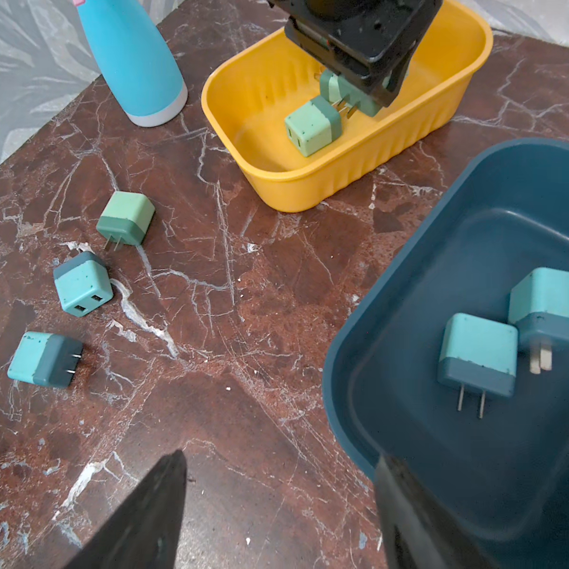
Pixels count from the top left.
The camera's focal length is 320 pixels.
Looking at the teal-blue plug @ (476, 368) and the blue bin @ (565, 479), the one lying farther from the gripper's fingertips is the blue bin.
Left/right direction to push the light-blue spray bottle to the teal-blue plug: right.
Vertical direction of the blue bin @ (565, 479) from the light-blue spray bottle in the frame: down
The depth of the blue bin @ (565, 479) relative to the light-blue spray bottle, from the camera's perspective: closer.
